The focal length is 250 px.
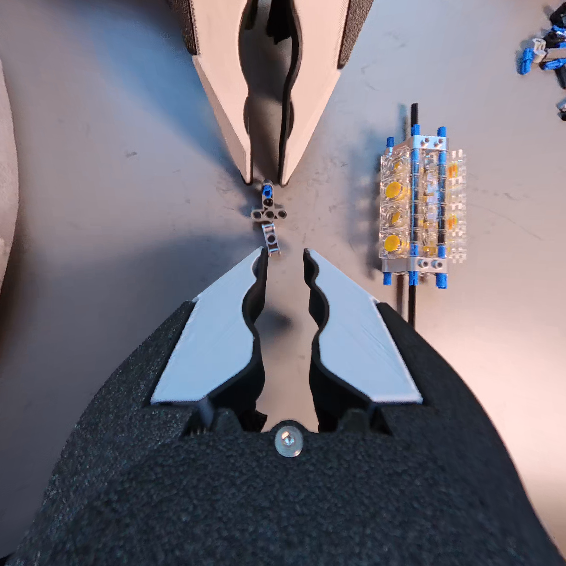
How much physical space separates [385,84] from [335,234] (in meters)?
0.11

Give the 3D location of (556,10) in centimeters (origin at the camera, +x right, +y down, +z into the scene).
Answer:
(19.5, -19.4, 17.2)

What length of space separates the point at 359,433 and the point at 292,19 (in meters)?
0.16

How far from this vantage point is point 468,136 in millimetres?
171

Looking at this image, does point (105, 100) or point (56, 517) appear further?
point (105, 100)

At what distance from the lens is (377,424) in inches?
2.45

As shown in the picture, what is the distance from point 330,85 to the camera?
0.408 ft

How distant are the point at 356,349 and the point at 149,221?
15.5 centimetres

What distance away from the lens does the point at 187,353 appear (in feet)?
0.25

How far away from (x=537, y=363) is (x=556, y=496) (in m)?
0.08

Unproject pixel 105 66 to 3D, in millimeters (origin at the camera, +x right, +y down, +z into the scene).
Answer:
(-121, -147, 173)

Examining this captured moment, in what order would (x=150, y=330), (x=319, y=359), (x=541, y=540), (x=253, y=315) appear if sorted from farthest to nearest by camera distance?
(x=150, y=330) → (x=253, y=315) → (x=319, y=359) → (x=541, y=540)

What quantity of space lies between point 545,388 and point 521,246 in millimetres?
94

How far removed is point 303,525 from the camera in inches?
1.65

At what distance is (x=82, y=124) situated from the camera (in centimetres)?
17.1

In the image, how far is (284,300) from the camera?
0.17m

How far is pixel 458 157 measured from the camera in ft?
0.48

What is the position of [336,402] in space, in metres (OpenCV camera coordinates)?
(0.015, 0.034, 0.071)

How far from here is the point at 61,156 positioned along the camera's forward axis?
0.555ft

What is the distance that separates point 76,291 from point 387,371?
0.19m

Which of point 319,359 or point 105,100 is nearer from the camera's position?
point 319,359

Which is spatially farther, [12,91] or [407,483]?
[12,91]

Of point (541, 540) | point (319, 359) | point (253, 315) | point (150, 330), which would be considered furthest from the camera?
point (150, 330)
